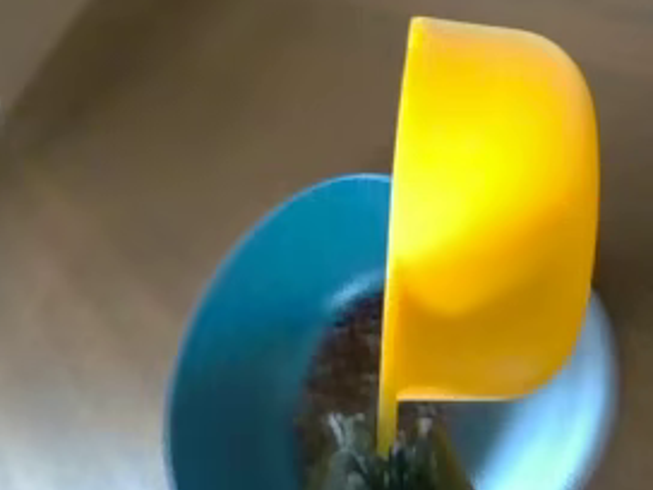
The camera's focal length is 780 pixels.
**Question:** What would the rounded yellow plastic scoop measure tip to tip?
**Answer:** 0.057 metres.

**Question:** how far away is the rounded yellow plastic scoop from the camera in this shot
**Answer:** 0.107 metres.

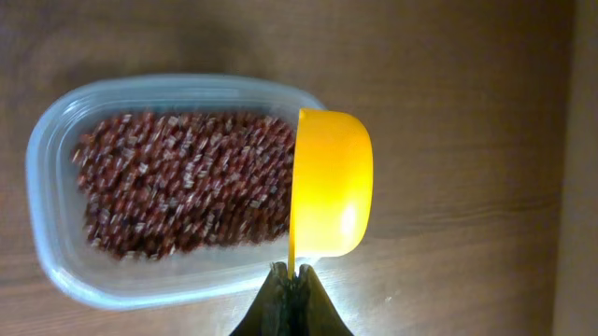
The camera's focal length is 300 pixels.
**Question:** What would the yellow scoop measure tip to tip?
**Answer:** 0.056 metres.

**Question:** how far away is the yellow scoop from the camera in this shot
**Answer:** 0.106 metres.

